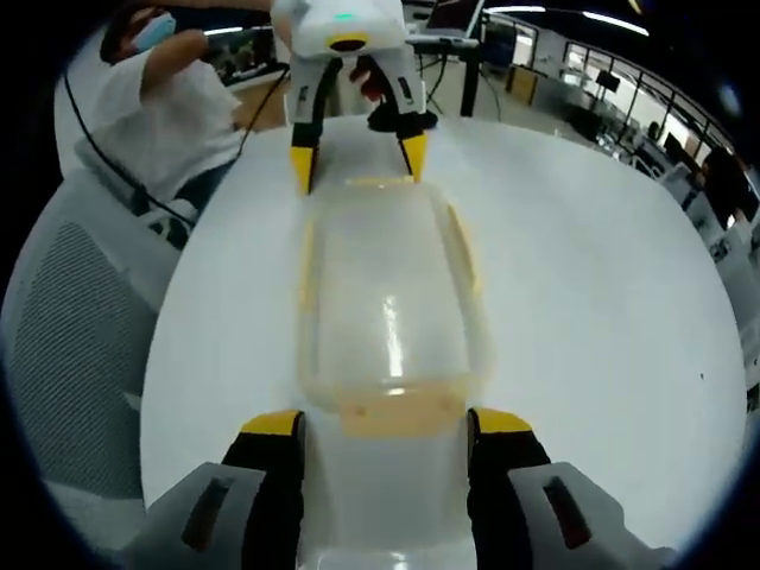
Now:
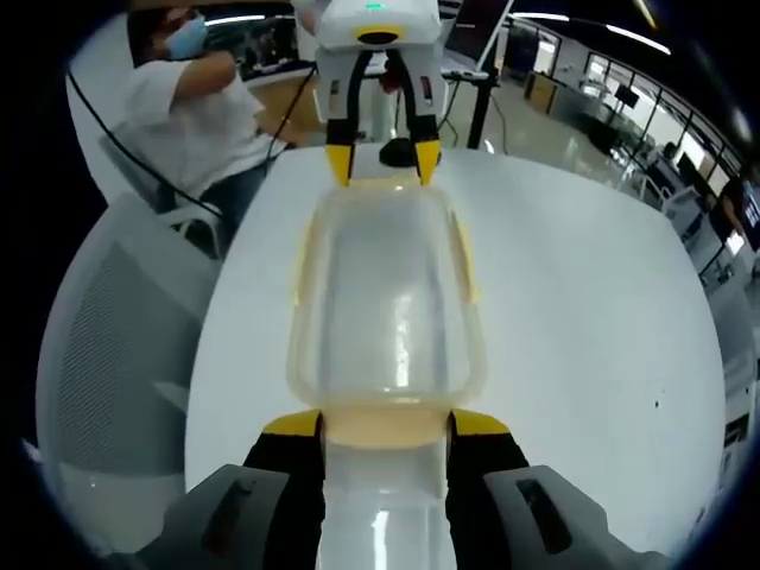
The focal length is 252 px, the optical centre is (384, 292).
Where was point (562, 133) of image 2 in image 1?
[546, 122]
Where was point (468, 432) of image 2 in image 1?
on the gripper
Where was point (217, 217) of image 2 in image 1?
[192, 214]
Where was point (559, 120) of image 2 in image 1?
[542, 110]
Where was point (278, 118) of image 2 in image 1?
[252, 110]
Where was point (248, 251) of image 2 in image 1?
[211, 232]
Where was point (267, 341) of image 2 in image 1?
[228, 343]
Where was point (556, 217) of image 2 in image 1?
[571, 183]
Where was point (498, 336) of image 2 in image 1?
[545, 313]
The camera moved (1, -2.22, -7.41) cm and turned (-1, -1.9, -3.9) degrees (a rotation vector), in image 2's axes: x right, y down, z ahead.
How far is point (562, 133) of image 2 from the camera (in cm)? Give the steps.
Match in image 1: (546, 122)
Lens distortion: too large to triangulate
Estimated depth ≈ 244.6 cm
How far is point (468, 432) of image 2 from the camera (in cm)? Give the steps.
Match in image 1: it moves with the camera, so can't triangulate
Estimated depth ≈ 8.4 cm
